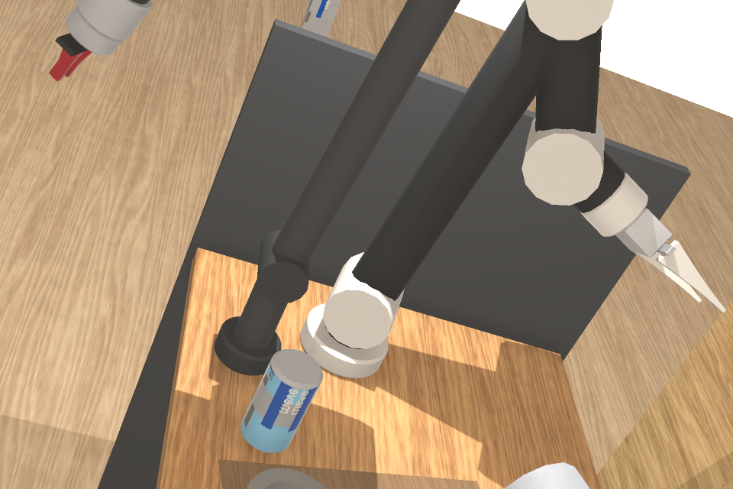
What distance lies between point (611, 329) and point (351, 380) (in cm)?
227.8

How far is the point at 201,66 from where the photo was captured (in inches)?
152.25

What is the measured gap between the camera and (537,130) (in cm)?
123.4

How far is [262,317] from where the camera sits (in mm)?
1309

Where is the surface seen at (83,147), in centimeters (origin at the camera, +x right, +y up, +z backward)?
(-87.3, 29.8, -313.9)

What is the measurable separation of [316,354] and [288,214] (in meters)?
0.219

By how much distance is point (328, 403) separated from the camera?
1.367 m

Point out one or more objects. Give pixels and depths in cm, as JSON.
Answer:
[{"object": "can", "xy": [281, 400], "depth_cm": 119.9}]

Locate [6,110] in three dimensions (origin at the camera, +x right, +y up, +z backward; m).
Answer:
(-1.109, 0.413, -3.135)

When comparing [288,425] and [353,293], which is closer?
[288,425]

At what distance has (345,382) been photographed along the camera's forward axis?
1.414m

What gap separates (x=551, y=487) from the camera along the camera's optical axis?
84.3 cm

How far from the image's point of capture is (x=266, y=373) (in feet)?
3.968

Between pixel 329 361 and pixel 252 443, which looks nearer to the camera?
pixel 252 443

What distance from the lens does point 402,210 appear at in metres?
1.309

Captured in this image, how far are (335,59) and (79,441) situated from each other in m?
1.267

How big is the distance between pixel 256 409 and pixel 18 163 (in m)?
1.983

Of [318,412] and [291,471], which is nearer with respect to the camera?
[291,471]
